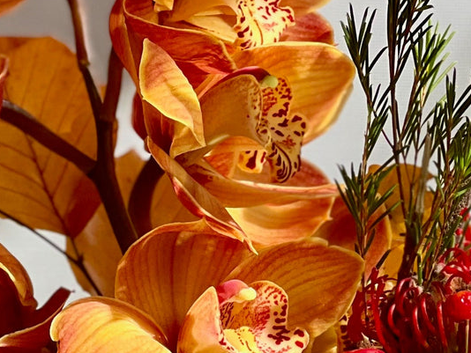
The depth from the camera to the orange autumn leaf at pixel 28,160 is 71.9 cm.
